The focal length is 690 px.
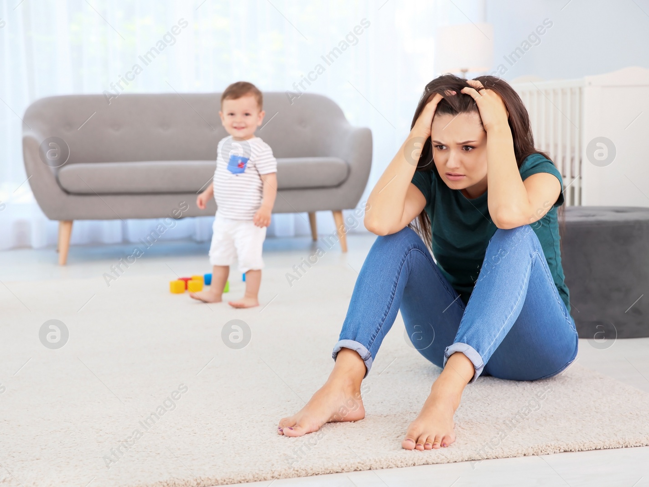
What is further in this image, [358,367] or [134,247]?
[134,247]

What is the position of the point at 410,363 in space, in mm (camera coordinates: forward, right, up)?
(1606, 199, -279)

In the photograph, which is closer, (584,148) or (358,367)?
(358,367)

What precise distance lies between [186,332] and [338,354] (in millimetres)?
886

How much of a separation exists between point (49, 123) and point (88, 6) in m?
0.75

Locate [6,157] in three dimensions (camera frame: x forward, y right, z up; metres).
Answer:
(3.83, -1.75, 0.47)

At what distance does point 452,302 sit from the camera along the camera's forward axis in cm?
131

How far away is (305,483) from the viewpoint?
1023 millimetres

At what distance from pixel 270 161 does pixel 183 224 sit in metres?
1.88

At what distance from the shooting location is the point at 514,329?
1.22 meters

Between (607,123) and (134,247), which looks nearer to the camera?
(607,123)

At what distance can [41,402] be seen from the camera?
138 cm

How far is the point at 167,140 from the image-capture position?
149 inches

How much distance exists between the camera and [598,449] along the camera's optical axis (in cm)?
112

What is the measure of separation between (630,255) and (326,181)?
183cm

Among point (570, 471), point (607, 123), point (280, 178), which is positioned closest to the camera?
point (570, 471)

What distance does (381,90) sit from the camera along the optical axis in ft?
14.1

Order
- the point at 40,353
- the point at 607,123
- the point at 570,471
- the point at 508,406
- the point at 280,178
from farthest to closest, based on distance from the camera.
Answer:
1. the point at 280,178
2. the point at 607,123
3. the point at 40,353
4. the point at 508,406
5. the point at 570,471

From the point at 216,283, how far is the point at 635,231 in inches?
52.6

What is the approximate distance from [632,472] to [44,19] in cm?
375

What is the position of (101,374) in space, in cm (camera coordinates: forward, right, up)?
(158, -51, -30)

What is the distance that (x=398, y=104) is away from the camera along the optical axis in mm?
4334

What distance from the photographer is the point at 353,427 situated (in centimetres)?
120
